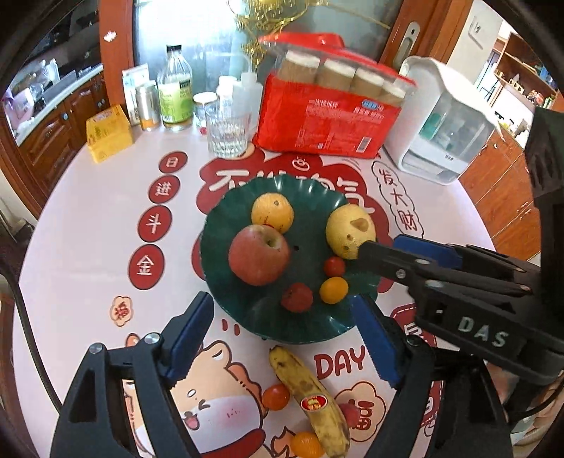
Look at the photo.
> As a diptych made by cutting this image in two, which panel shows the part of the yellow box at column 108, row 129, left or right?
left
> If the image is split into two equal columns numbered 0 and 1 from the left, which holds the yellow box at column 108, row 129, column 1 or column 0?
column 0
